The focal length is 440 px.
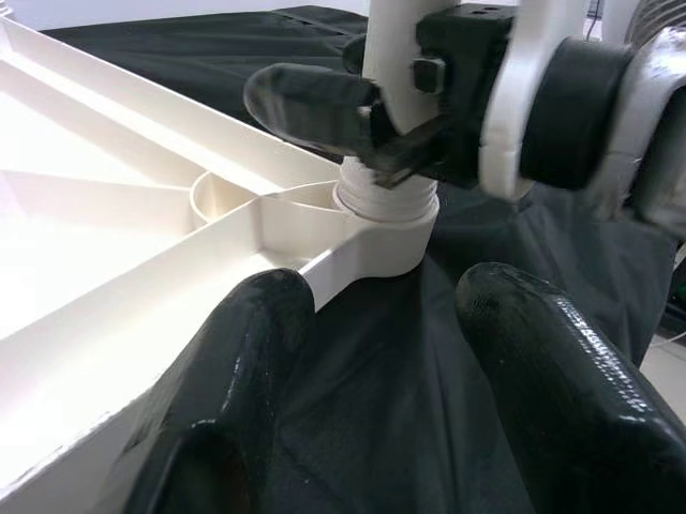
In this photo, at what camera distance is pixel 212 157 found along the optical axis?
0.269 meters

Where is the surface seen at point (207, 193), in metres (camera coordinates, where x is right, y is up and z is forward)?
(-0.072, 0.032, 0.228)

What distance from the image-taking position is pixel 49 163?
26.9cm

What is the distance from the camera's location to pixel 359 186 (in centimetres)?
20.1

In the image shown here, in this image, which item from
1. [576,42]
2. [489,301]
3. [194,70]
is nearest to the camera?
[489,301]

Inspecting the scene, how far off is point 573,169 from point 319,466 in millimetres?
129

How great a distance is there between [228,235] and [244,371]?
14.8cm

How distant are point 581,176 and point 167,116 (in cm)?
25.7

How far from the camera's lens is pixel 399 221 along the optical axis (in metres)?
0.208

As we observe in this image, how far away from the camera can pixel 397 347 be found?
192 mm

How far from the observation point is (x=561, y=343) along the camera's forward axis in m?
0.065

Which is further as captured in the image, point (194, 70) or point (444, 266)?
point (194, 70)

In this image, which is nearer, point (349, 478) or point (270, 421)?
point (270, 421)

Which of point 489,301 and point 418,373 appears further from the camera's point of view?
point 418,373

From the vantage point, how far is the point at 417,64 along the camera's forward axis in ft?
0.487

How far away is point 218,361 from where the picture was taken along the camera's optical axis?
0.206 ft

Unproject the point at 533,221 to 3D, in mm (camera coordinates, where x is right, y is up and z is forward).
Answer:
(120, 21, 279)

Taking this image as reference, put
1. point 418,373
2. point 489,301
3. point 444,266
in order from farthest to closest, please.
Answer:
point 444,266 → point 418,373 → point 489,301

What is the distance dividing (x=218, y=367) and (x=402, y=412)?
0.397 ft

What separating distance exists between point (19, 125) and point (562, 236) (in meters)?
0.373

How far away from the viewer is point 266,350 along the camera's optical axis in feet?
0.228

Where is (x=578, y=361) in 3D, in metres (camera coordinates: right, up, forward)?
(0.033, -0.015, 0.062)

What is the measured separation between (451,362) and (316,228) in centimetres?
8.7
